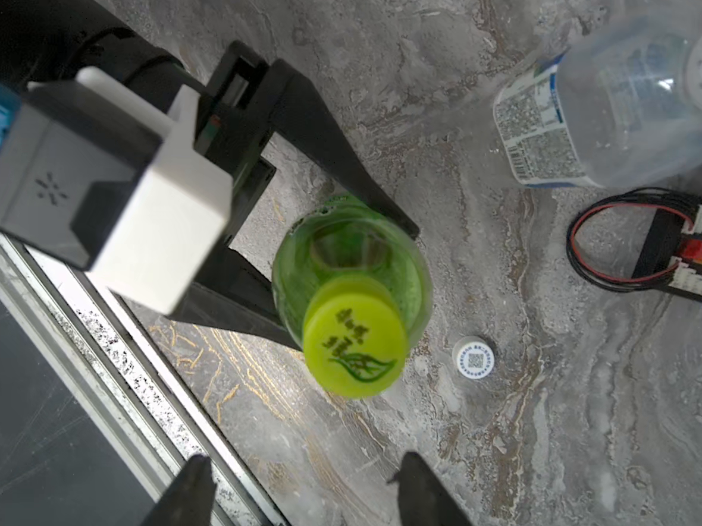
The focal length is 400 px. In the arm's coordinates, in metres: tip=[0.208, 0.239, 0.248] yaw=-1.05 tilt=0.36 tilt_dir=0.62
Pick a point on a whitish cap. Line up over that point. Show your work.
Whitish cap: pixel (473, 361)
Spot straight below the gripper: (320, 284)
Offset right in the image ≈ 0.125 m
Offset up in the image ≈ -0.054 m
Image right, in the arm's axes = (cos(yaw), sin(yaw)) = (cos(-1.05), sin(-1.05)) = (0.498, -0.867)
Image up, in the arm's axes = (-sin(yaw), cos(yaw)) = (0.867, 0.498)
Move = offset right × image right + offset up × image up = 0.125 × (0.498, -0.867) + (-0.054) × (0.867, 0.498) = (0.015, -0.135) m
Goal = tip + move = (0.208, 0.239) + (0.015, -0.135) = (0.223, 0.104) m
Distance to move = √(0.015² + (-0.135)²) = 0.136 m
Already lined up (within 0.02 m)? 0.136 ≥ 0.02, so no
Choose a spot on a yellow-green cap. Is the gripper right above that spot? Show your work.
Yellow-green cap: pixel (356, 347)
Spot straight below the gripper: (320, 284)
Offset right in the image ≈ 0.013 m
Offset up in the image ≈ 0.024 m, after correcting for the viewing angle (in raw pixels, the point is below the landing spot)
Image right, in the arm's axes = (cos(yaw), sin(yaw)) = (cos(-1.05), sin(-1.05)) = (0.498, -0.867)
Image up, in the arm's axes = (-sin(yaw), cos(yaw)) = (0.867, 0.498)
Move = offset right × image right + offset up × image up = 0.013 × (0.498, -0.867) + 0.024 × (0.867, 0.498) = (0.027, 0.001) m
Goal = tip + move = (0.208, 0.239) + (0.027, 0.001) = (0.235, 0.240) m
Distance to move = √(0.027² + 0.001²) = 0.027 m
Lined up (within 0.02 m)? 0.027 ≥ 0.02, so no
